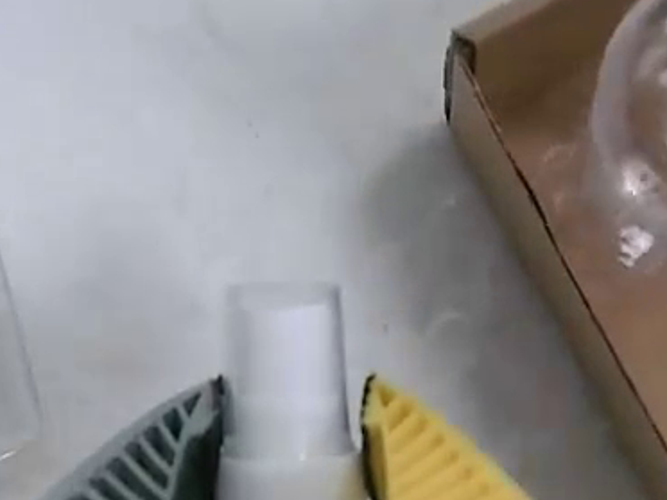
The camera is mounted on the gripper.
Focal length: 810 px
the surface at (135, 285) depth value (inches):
8.0
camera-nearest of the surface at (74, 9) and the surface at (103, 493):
surface at (103, 493)
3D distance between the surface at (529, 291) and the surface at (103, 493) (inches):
4.8
